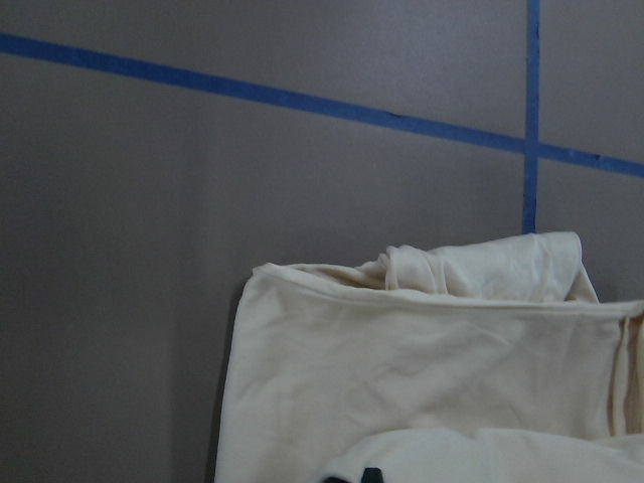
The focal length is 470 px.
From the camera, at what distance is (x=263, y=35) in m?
0.272

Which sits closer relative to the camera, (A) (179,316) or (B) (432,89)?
(A) (179,316)

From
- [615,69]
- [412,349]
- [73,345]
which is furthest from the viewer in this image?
[615,69]

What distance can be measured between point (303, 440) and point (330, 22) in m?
0.240

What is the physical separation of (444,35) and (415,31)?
2.0cm

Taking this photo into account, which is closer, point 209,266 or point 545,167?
point 209,266

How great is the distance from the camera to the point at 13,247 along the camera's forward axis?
0.756 feet

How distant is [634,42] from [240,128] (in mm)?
296

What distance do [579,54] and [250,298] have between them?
282 millimetres

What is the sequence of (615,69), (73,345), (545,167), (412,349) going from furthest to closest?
(615,69) > (545,167) > (412,349) > (73,345)

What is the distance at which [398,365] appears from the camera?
10.22 inches

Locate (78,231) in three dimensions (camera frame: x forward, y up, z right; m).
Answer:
(0.238, 0.006, -0.124)

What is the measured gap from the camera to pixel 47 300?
0.232m

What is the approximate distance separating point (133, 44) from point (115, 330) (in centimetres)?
15.3

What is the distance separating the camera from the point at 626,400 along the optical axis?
0.975 feet

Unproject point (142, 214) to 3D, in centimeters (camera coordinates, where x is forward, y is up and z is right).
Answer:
(24.6, 1.6, -9.5)

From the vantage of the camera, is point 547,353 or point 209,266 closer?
point 209,266

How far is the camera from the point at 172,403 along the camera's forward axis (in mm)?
240

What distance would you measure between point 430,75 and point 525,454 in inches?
9.03

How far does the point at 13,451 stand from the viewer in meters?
0.221

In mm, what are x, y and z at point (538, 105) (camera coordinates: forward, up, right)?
(314, 94, 145)

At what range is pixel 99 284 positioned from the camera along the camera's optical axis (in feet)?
0.780

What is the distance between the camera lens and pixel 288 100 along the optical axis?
0.892ft
